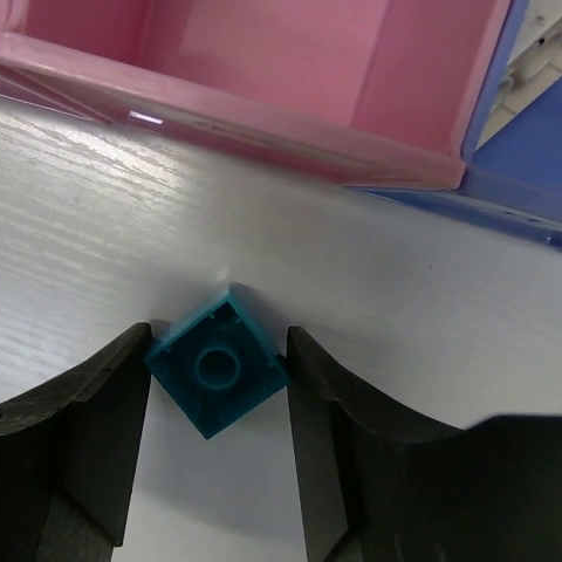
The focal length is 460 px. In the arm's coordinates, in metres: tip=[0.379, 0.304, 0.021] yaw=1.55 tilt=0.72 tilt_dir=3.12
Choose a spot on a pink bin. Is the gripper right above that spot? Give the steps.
Pink bin: at (355, 93)
Spot straight below the gripper: (218, 336)
Error right in the picture ~ 0.041 m
Error up in the picture ~ 0.076 m
Picture right, in the arm's axes = (cos(yaw), sin(yaw)) = (cos(1.55), sin(1.55)) = (0.021, 1.000)
Picture up, in the arm's axes = (-sin(yaw), cos(yaw)) = (-1.000, 0.021)
Move = error right * picture right + error up * picture up = 0.041 * (0.021, 1.000) + 0.076 * (-1.000, 0.021) = (-0.075, 0.043) m
Target = tip + move = (0.379, 0.304) + (-0.075, 0.043) = (0.304, 0.347) m
Length of the move = sqrt((-0.075)**2 + 0.043**2) = 0.086 m
Lined up (within 0.02 m)? 0.086 >= 0.02, so no
